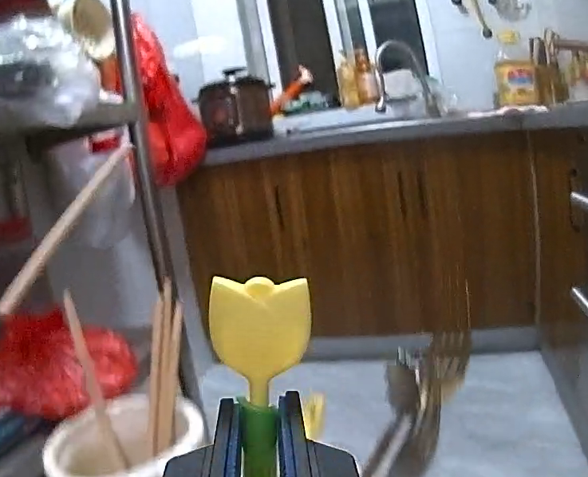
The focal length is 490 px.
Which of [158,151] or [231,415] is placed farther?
[158,151]

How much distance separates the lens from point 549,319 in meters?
1.35

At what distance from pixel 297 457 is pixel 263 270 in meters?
1.62

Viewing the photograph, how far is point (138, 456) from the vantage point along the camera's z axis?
0.803ft

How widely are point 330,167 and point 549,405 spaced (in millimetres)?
986

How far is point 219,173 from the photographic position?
5.454 feet

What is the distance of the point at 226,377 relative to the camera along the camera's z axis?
5.601 ft

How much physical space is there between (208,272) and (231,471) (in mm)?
1697

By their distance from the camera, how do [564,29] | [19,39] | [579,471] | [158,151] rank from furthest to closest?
[564,29]
[158,151]
[579,471]
[19,39]

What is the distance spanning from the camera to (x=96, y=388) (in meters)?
0.24

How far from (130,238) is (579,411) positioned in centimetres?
132.5

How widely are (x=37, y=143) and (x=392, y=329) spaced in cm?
123.8

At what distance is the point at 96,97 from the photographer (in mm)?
656

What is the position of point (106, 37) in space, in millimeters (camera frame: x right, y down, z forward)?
(-519, -587, 1246)

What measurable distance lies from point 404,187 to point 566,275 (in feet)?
1.92

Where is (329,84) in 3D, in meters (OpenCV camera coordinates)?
(0.165, -0.704, 2.174)

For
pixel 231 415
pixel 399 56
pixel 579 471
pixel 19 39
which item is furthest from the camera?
pixel 399 56

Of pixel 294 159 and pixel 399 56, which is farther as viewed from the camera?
pixel 399 56

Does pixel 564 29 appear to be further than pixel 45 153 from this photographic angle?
Yes

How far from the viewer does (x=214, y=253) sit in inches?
68.27

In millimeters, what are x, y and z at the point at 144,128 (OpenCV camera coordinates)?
(-267, -204, 847)

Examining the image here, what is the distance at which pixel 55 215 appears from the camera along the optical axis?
1.07 metres

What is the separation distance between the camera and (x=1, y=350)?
22.34 inches
